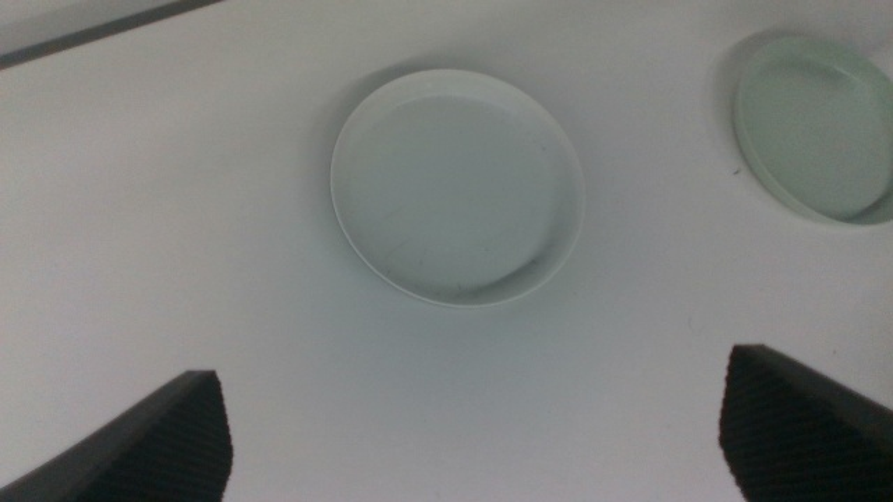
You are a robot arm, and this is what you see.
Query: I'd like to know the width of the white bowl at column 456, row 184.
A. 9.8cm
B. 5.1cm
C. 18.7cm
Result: C
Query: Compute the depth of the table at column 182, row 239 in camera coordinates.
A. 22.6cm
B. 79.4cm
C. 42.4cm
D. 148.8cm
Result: C
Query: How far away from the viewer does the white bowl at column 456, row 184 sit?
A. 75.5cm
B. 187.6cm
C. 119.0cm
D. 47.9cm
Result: D
